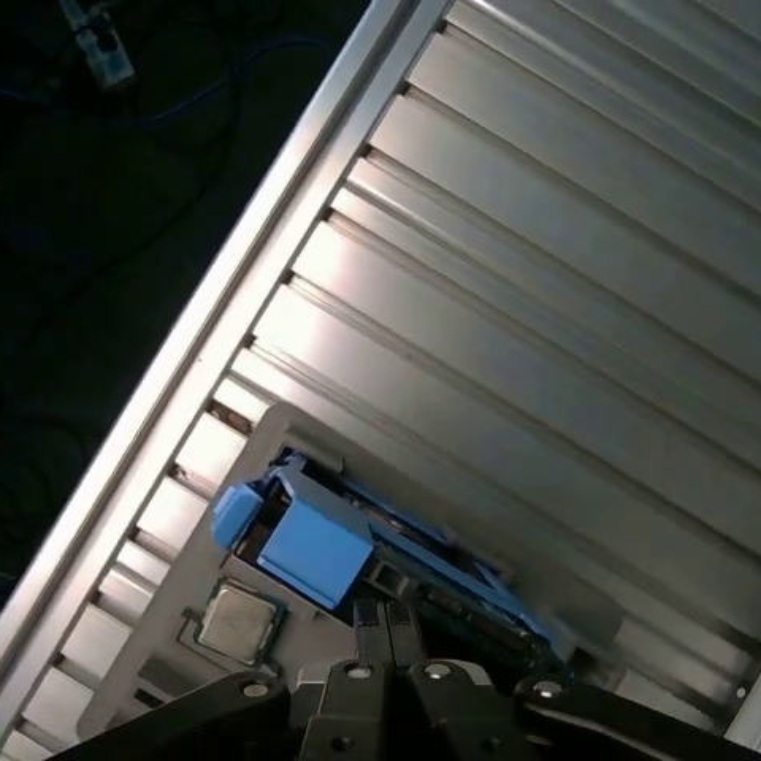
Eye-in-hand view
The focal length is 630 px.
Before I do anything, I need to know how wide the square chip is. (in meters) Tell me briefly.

About 0.035 m across.

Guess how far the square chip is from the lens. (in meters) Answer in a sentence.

The square chip sits about 0.313 m away.

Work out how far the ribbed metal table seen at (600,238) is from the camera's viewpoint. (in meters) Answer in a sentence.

That's 0.335 m.

